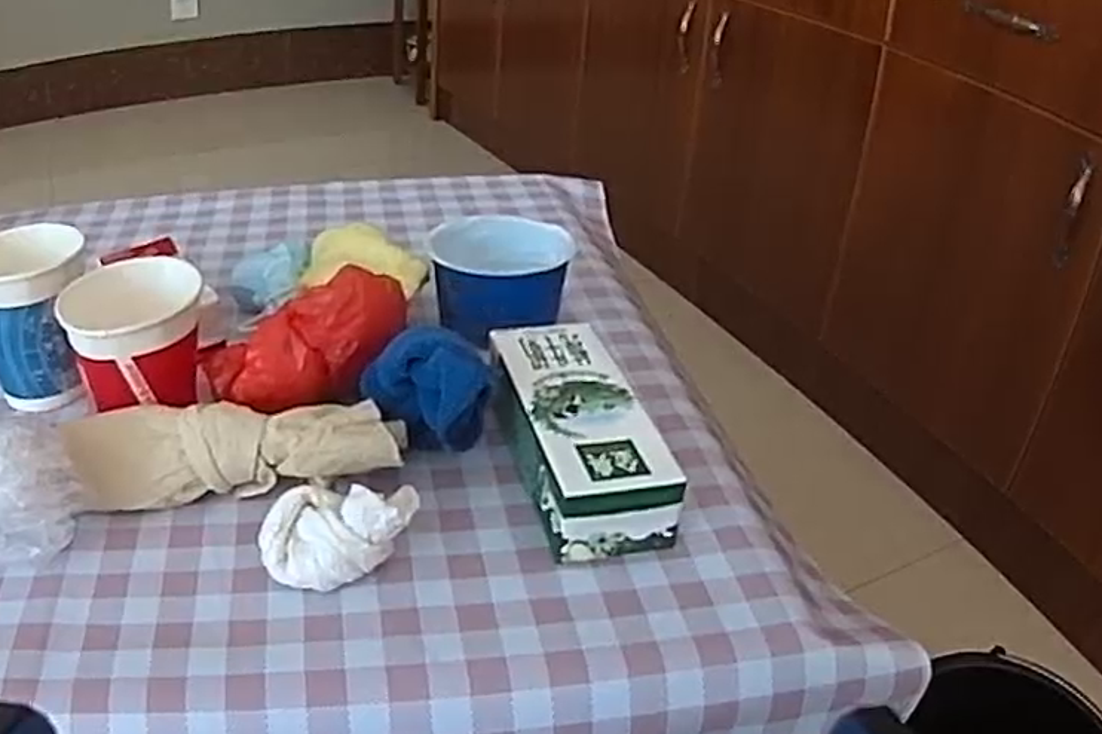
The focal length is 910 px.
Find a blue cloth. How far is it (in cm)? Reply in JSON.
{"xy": [429, 381], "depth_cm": 38.8}
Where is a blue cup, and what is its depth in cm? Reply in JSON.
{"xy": [487, 293], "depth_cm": 48.2}
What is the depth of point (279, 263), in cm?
51.8
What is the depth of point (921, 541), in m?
1.06
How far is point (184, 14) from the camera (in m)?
2.51
